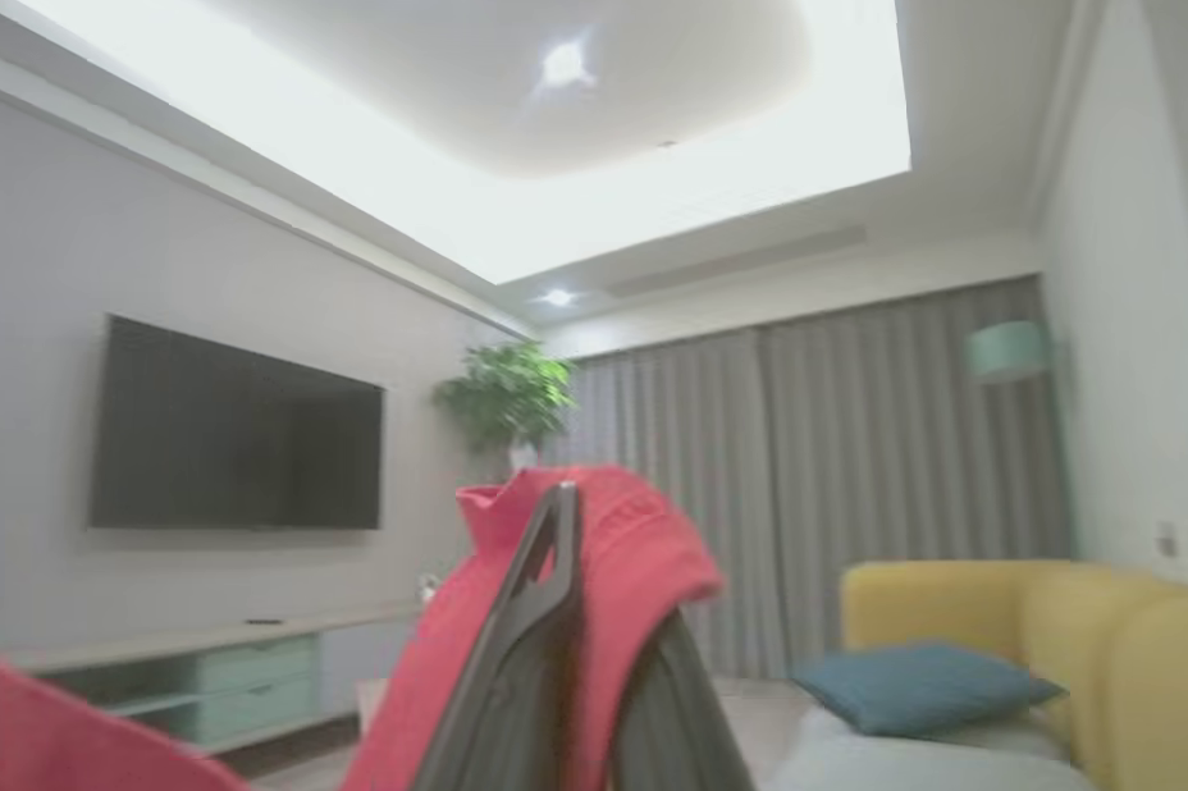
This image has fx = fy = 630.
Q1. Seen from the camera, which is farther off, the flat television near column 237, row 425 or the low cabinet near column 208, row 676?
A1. the flat television

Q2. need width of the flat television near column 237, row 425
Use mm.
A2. about 708 millimetres

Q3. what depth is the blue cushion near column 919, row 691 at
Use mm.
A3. about 1424 millimetres

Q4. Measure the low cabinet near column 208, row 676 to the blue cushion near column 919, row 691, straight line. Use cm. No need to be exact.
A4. about 210 centimetres

